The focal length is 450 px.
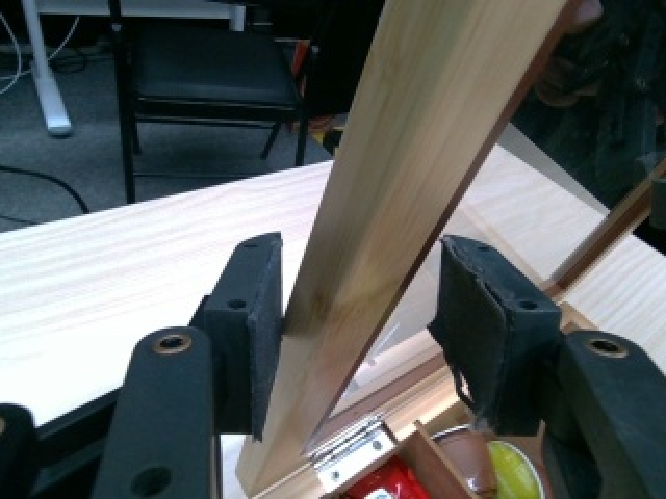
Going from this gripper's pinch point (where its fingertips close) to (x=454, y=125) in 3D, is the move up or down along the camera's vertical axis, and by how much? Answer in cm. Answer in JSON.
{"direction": "up", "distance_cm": 2.7}

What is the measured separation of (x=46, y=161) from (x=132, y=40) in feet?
1.62

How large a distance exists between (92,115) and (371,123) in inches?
69.70

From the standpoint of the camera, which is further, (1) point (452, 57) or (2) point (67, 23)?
(2) point (67, 23)

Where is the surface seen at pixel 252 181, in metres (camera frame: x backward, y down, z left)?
(-0.435, -0.065, 0.077)

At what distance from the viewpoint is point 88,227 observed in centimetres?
34.5

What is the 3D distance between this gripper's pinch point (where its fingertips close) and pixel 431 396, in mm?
128

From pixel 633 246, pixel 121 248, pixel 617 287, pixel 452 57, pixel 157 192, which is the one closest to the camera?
pixel 452 57

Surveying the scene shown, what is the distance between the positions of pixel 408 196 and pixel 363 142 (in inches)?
0.48

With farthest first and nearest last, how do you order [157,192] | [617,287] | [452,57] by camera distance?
[157,192] > [617,287] > [452,57]

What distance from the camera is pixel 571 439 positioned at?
71 mm

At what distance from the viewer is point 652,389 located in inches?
2.43

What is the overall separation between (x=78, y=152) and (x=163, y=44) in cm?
52.3

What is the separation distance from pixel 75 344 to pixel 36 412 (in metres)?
0.05

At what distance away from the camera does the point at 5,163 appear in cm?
128.9

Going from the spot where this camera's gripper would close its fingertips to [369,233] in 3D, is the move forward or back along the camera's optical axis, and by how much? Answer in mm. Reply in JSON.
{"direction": "back", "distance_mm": 33}

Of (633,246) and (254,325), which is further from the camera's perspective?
(633,246)

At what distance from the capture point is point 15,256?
310 mm

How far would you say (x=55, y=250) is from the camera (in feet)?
1.05

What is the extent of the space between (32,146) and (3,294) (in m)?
1.34

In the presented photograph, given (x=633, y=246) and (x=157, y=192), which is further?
(x=157, y=192)

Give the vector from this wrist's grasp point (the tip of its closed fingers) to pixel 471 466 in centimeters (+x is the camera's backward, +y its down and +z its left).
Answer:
(-10.1, 9.6, -5.8)

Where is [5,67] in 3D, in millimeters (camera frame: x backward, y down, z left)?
(-1658, -684, 1230)

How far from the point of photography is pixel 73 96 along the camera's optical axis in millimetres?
1621

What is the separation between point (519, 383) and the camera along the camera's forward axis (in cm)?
7.8

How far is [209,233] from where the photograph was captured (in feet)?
1.22

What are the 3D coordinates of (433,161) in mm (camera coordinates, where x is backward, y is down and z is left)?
(-74, -14, -16)
